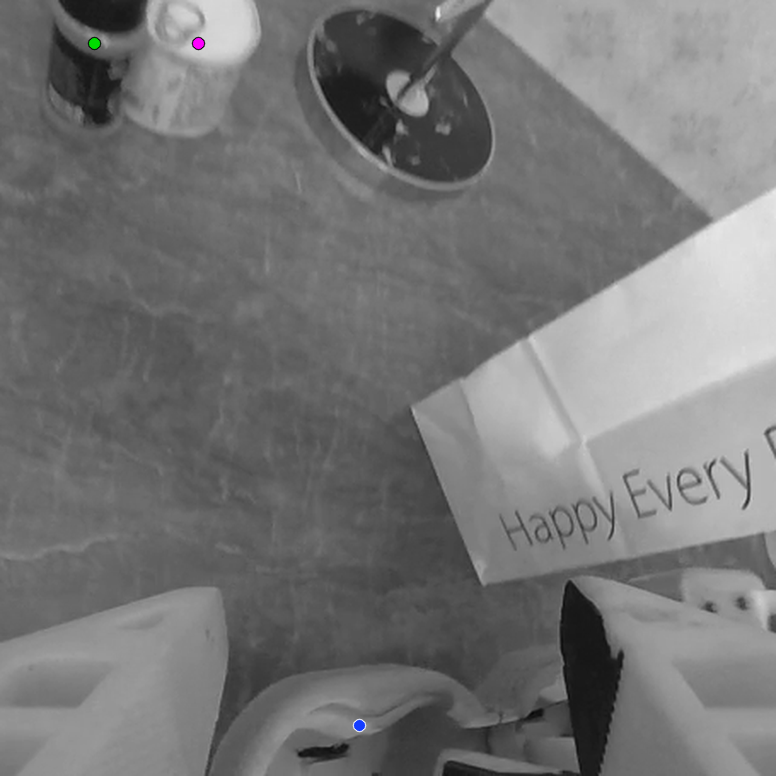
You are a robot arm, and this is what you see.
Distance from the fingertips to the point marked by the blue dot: 0.165 m.
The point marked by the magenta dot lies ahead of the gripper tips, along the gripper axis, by 0.308 m.
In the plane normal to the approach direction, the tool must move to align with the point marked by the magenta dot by 0.100 m left and 0.073 m up.
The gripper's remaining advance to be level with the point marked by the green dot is 0.256 m.
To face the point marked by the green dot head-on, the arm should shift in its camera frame up.
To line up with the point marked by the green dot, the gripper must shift left.
